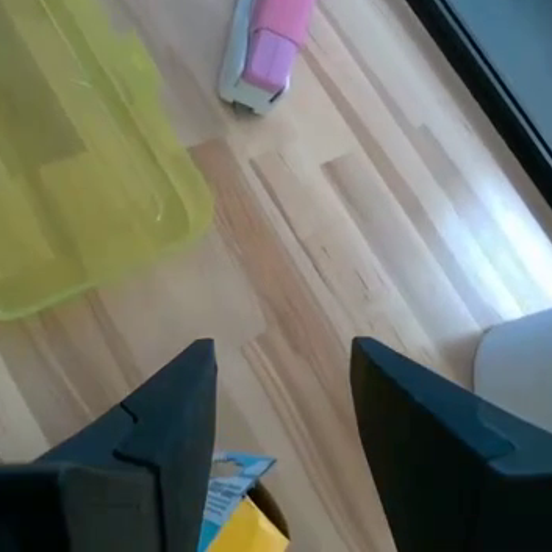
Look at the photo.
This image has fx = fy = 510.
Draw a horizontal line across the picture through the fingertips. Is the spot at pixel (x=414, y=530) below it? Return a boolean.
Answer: True
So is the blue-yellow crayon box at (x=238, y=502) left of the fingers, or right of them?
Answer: Left
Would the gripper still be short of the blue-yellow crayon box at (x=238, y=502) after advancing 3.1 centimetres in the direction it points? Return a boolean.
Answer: True
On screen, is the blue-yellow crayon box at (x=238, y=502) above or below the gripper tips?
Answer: Below
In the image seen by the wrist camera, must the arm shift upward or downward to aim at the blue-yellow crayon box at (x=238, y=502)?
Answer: Down
